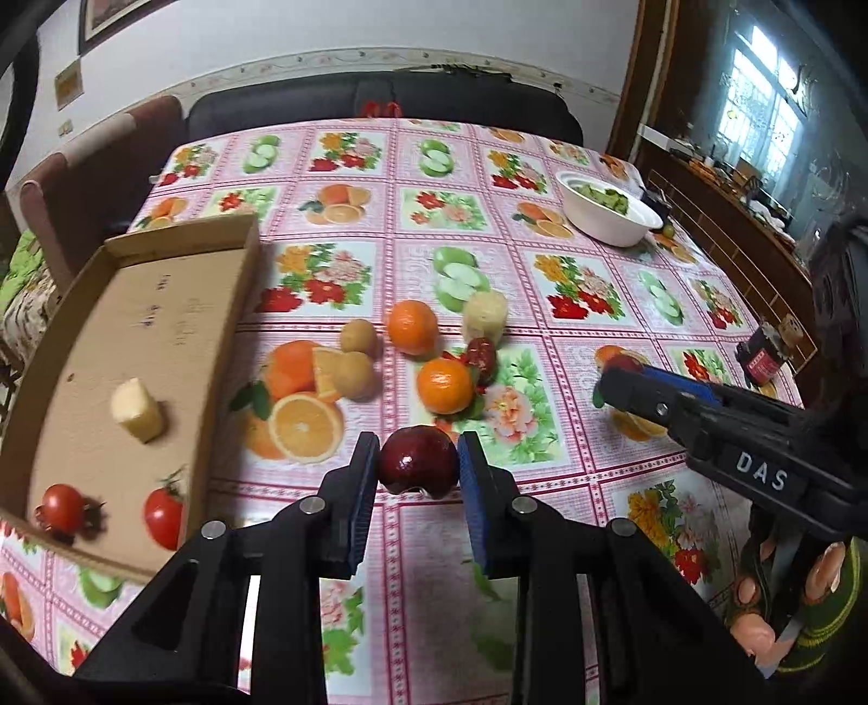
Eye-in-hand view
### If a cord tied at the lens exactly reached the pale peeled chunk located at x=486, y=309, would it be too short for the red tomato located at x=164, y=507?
no

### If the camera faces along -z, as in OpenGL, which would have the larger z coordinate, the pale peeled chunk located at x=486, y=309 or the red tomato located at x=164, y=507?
the red tomato

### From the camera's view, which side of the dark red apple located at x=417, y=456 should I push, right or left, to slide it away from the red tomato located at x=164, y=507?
left

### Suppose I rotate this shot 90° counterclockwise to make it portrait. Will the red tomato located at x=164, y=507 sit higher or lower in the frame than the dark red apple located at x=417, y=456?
lower

